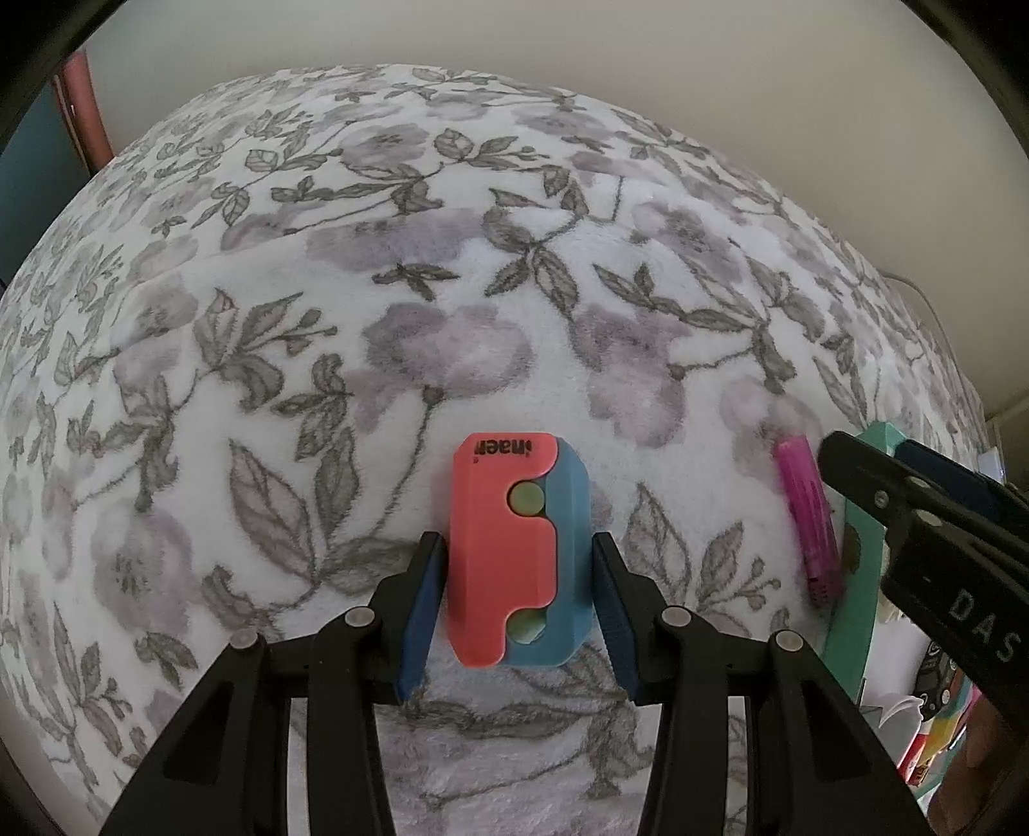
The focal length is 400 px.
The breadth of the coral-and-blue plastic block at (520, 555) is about 0.04 m.
